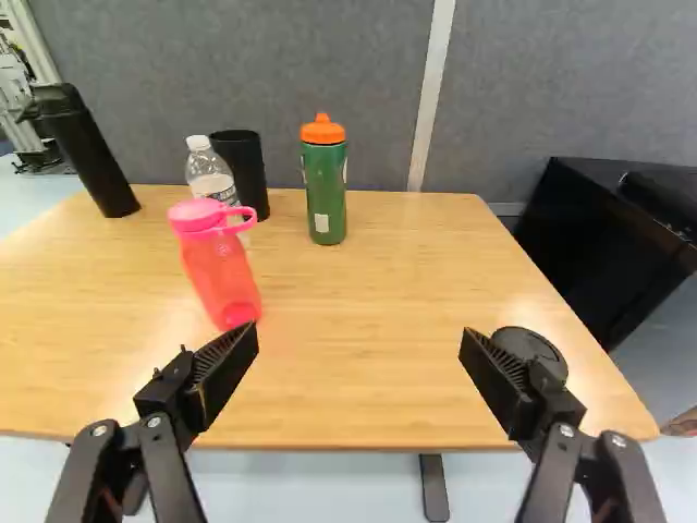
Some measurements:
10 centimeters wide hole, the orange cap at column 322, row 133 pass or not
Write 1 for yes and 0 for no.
1
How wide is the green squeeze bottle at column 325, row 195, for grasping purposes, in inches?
2.7 inches
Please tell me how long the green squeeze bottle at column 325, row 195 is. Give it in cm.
My estimate is 21.5 centimeters.
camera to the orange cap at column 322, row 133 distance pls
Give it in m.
It's 0.387 meters away.
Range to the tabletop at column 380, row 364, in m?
0.321 meters.
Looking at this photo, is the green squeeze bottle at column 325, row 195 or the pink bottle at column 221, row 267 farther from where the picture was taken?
The green squeeze bottle is further away.
